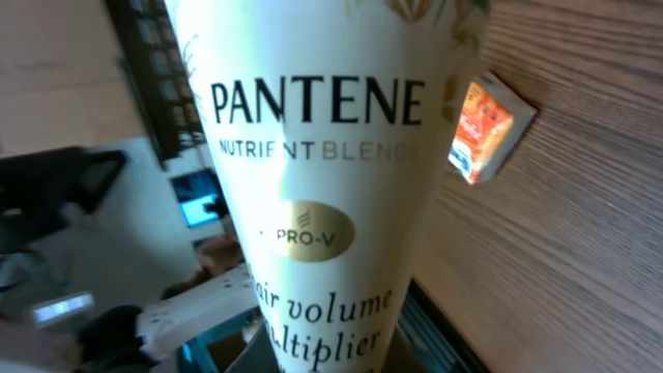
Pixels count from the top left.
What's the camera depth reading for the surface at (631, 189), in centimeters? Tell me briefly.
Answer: Along the camera's viewing axis, the surface at (631, 189) is 19.2 cm out.
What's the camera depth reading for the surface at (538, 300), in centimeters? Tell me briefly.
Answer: Along the camera's viewing axis, the surface at (538, 300) is 27.7 cm out.
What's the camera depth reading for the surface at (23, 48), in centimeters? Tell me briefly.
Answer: Along the camera's viewing axis, the surface at (23, 48) is 120.9 cm out.
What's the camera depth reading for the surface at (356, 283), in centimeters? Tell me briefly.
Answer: Along the camera's viewing axis, the surface at (356, 283) is 6.0 cm out.
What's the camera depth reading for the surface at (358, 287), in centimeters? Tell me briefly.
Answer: Along the camera's viewing axis, the surface at (358, 287) is 6.1 cm out.
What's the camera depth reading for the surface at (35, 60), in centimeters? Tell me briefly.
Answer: Along the camera's viewing axis, the surface at (35, 60) is 123.4 cm out.
